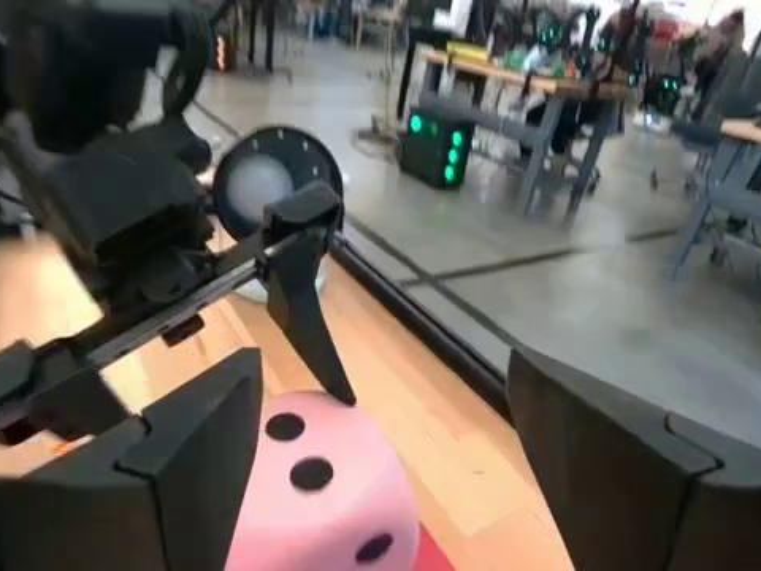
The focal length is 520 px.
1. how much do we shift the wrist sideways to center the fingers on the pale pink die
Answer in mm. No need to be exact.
left: 19
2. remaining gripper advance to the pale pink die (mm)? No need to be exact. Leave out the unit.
45
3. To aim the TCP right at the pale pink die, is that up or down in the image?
down
